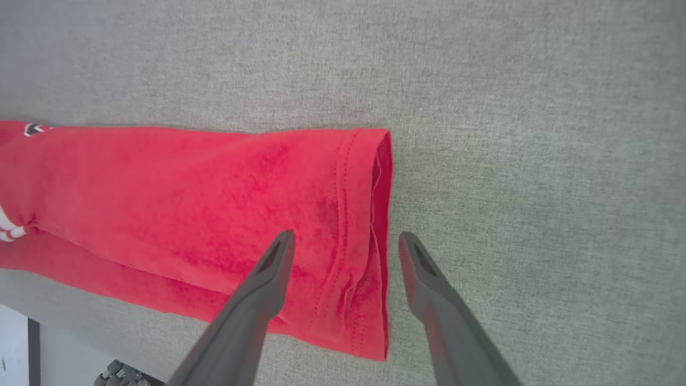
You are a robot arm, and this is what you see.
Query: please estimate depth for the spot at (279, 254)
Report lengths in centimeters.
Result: 8.9 centimeters
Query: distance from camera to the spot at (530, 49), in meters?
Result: 0.121 meters
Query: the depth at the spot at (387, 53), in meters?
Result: 0.137 meters
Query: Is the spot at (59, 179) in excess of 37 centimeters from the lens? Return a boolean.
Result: false
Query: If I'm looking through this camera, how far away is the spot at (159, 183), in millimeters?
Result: 155 millimeters
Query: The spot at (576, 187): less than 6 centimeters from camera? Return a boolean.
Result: false
